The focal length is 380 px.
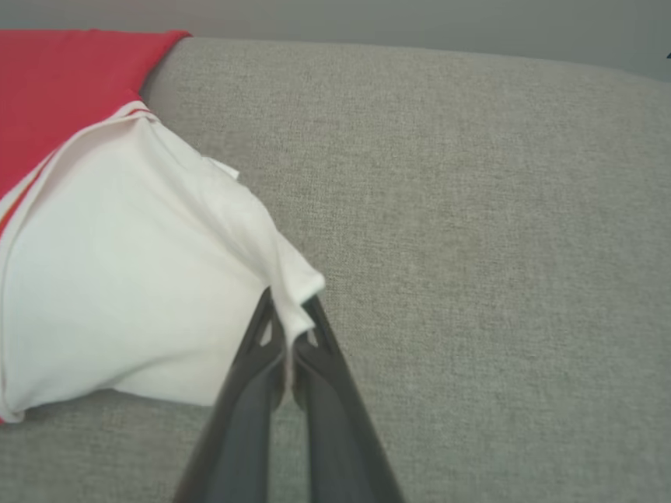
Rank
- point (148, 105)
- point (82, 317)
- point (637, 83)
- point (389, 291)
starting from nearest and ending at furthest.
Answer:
point (82, 317) → point (389, 291) → point (148, 105) → point (637, 83)

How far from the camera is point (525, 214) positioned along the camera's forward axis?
200mm

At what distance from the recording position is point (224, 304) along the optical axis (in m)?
0.125

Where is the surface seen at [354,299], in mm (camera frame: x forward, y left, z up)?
(165, -8, -21)

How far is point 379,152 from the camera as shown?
20.8cm

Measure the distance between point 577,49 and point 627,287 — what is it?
0.340 meters

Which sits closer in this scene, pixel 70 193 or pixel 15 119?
pixel 70 193

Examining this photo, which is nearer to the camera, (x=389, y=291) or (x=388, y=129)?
(x=389, y=291)

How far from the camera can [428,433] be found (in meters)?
0.146

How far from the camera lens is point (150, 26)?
1.395 ft

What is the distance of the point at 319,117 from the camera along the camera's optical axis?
0.216m

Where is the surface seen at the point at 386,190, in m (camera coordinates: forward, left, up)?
(0.196, -0.025, 0.030)

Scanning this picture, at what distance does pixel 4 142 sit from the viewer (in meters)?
0.163

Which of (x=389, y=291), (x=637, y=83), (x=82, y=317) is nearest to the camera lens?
(x=82, y=317)

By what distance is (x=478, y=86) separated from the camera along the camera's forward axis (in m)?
0.248

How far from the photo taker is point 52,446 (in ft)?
0.400

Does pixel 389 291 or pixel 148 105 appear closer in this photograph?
pixel 389 291

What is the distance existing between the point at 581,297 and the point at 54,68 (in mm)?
300

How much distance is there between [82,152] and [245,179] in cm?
7.3

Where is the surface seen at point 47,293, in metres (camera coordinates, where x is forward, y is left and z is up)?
(0.119, 0.101, -0.015)

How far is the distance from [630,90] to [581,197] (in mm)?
116

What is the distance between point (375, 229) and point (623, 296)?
0.114 meters

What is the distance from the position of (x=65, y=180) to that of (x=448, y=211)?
0.563ft
